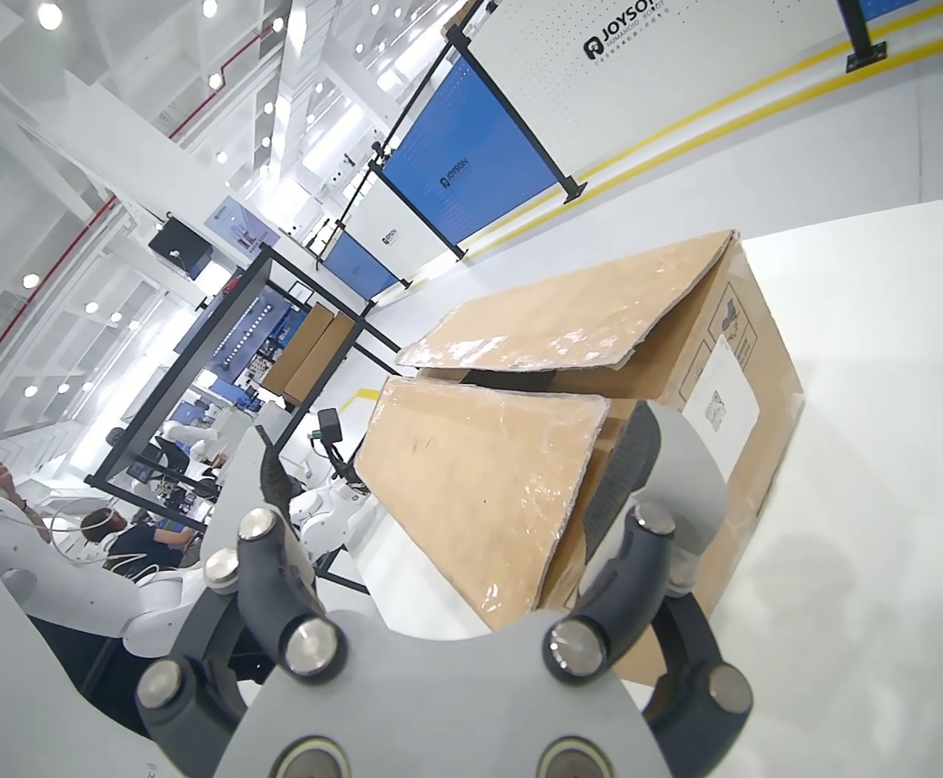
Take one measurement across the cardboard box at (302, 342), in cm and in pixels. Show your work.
Physical size ≈ 28.1 cm
Endpoints: (270, 390), (326, 307)
Size in pixels = √((326 - 270)² + (390 - 307)²) = 100 px
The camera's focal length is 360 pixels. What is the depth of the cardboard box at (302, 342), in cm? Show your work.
Distance from the camera = focal length · physical size / size in pixels = 360 · 28.1 / 100 = 101.2 cm
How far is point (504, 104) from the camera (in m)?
1.961
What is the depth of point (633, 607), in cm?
6.2
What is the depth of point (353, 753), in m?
0.052
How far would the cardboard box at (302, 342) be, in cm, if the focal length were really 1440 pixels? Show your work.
Distance from the camera = focal length · physical size / size in pixels = 1440 · 28.1 / 100 = 404.6 cm
